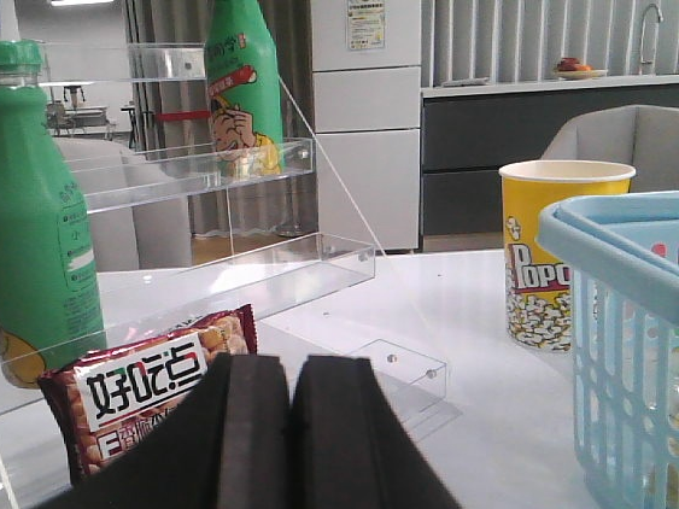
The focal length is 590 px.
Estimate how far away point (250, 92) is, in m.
0.518
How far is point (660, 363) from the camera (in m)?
0.287
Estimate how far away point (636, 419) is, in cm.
32.4
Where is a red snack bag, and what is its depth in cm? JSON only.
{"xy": [106, 398], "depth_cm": 34.1}
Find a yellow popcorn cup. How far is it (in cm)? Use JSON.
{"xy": [532, 183], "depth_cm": 54.6}
